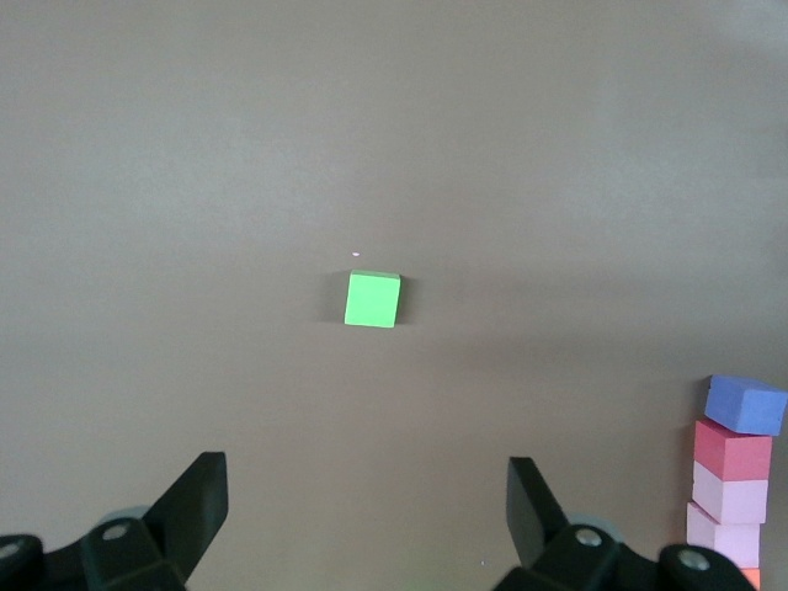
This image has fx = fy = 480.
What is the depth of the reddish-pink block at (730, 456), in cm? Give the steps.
True span ≈ 6.2 cm
Edge pixels: (724, 479), (736, 434)
Span in pixels = √((736 - 724)² + (479 - 434)²) = 47 px
Depth = focal length · true span / span in pixels = 480 · 6.2 / 47 = 63.3 cm
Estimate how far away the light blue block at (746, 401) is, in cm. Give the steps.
True span ≈ 7.3 cm
Edge pixels: (741, 432), (751, 379)
Span in pixels = √((751 - 741)² + (432 - 379)²) = 54 px
Depth = focal length · true span / span in pixels = 480 · 7.3 / 54 = 64.9 cm
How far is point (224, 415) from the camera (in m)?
0.641
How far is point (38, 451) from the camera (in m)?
0.641
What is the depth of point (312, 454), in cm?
65.3
